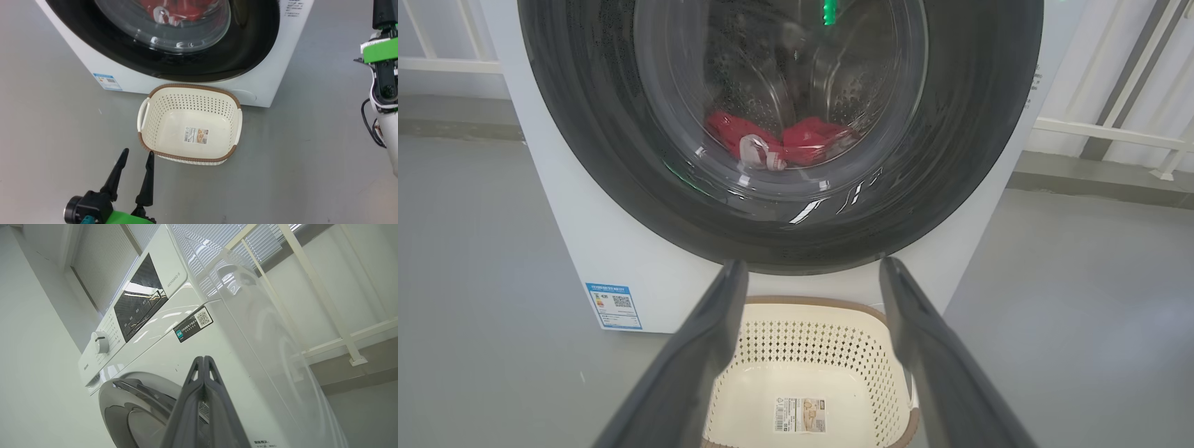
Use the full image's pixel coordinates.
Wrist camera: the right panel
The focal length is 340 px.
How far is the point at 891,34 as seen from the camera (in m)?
0.38

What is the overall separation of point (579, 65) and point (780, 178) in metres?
0.25

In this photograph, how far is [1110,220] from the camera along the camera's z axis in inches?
45.69

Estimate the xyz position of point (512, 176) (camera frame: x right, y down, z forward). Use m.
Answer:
(-0.896, -0.152, 1.091)

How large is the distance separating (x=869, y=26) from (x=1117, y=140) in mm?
1575

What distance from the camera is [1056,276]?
0.87 m

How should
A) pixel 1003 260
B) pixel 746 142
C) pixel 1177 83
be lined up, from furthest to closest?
1. pixel 1177 83
2. pixel 1003 260
3. pixel 746 142

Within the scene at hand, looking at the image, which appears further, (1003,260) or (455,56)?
(455,56)

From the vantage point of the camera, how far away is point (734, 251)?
1.480ft

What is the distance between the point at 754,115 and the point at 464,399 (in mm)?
640

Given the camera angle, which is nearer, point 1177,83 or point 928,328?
point 928,328

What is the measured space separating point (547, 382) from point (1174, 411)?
3.732 ft

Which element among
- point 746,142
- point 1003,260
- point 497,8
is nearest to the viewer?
point 497,8

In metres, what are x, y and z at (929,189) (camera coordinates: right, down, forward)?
(0.153, -0.039, 0.380)

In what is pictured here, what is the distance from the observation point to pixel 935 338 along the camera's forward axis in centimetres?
6.7

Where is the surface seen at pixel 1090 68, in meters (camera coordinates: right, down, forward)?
(1.115, -0.592, 1.199)

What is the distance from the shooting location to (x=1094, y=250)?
988 millimetres

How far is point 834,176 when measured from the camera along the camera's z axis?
457mm

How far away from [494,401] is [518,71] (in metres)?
0.51

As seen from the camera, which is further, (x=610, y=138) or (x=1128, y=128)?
(x=1128, y=128)

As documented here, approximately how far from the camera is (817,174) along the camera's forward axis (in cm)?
47.5

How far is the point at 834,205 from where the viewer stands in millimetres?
427

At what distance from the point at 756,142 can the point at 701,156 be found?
9.4 centimetres
